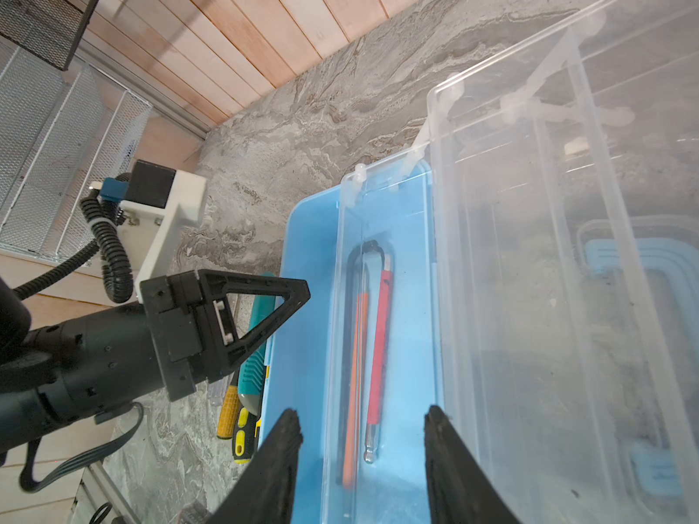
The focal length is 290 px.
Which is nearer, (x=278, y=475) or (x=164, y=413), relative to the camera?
(x=278, y=475)

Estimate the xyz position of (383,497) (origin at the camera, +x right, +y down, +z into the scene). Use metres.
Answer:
(0.027, 0.175, 0.234)

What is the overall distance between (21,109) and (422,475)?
789 mm

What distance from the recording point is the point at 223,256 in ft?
1.682

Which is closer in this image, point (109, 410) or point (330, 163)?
point (109, 410)

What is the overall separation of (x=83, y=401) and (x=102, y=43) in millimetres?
746

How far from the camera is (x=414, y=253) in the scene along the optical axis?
278mm

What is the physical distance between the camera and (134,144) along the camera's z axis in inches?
23.47

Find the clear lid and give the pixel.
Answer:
[524, 318]

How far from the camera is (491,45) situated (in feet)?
0.965

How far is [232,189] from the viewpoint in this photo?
22.28 inches

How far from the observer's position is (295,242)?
0.297m

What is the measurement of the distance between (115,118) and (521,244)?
2.382 feet

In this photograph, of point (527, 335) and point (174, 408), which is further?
point (174, 408)

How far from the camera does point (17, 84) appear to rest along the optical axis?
48.7cm

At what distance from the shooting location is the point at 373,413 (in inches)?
10.01

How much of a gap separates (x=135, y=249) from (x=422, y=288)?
22.0cm

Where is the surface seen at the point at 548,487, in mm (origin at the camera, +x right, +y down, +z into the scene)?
(122, 129, 178)
